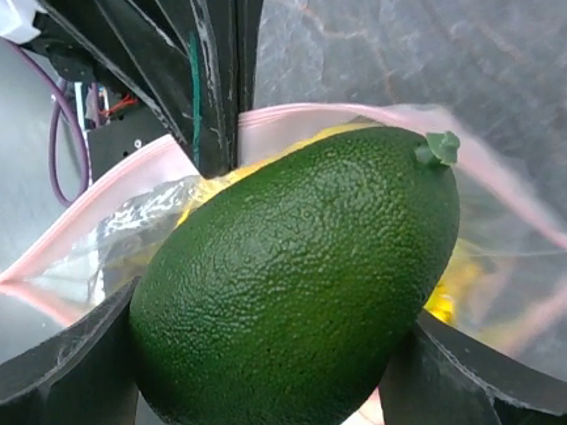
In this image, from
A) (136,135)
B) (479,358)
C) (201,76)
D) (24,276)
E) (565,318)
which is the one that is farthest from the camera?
(136,135)

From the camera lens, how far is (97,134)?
1.765 ft

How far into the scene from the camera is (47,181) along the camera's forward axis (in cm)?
55.9

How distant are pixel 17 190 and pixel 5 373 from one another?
0.554 meters

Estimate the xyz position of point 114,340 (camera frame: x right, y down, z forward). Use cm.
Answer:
(-3.6, 2.7, 10.7)

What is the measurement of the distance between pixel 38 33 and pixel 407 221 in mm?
387

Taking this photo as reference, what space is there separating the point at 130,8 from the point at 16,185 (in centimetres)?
50.8

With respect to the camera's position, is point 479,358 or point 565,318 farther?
point 565,318

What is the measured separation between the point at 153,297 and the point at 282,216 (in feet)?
0.112

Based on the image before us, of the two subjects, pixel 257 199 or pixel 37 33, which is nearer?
pixel 257 199

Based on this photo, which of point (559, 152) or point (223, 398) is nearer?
point (223, 398)

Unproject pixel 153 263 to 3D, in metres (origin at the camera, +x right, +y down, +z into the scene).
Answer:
(-0.030, 0.012, 0.116)

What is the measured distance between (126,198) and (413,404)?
0.112 metres

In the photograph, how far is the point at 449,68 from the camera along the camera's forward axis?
0.436 meters

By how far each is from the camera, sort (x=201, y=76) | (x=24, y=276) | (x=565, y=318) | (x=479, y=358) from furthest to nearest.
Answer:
(x=565, y=318) → (x=24, y=276) → (x=201, y=76) → (x=479, y=358)

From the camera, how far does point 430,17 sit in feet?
1.469

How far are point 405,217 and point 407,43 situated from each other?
1.283ft

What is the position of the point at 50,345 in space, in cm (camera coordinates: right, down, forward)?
(-4.4, 2.5, 9.5)

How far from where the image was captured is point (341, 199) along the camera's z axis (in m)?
0.098

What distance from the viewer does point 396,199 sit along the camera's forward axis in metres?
0.099

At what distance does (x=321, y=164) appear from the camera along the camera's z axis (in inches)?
4.04

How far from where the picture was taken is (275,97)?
1.589 ft

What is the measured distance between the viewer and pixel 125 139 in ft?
1.715
